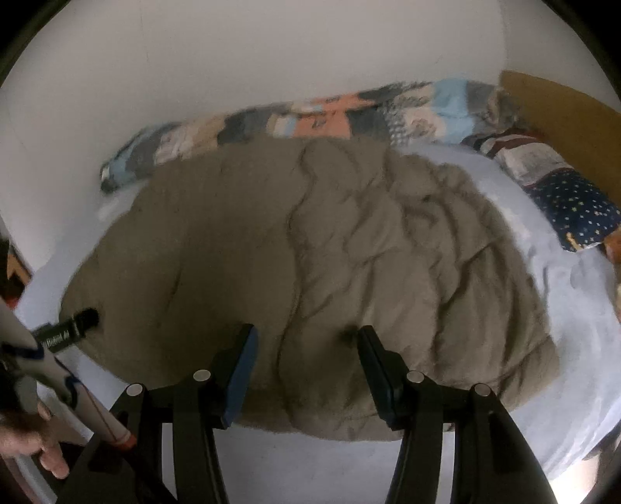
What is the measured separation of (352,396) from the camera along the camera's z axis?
0.12m

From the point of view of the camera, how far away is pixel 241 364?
85 mm

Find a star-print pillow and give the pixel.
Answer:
[575,206]

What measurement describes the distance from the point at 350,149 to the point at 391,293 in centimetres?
18.6

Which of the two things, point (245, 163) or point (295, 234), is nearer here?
point (295, 234)

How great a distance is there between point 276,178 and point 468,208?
198mm

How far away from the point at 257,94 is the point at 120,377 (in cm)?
127.2

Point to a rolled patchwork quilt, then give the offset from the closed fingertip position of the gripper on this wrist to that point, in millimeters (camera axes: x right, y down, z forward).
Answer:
[311,113], offset (20, -543, 544)

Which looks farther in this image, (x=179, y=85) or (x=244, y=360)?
(x=179, y=85)

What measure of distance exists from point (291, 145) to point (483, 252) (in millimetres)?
233

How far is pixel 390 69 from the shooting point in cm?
80.7

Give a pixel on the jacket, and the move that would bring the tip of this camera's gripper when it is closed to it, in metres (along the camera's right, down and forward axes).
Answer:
[311,252], offset (0.003, -0.046, 0.030)

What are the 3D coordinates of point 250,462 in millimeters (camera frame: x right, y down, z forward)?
(-46, 167, 150)

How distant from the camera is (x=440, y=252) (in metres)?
0.16

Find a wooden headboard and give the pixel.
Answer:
[563, 113]

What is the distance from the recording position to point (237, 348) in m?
0.09

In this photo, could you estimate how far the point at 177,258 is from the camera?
177mm

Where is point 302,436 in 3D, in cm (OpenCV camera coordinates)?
(-0.2, 14.1, 16.3)

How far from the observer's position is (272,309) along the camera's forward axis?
14.2cm

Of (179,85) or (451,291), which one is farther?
(179,85)

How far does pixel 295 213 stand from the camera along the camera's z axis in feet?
0.61
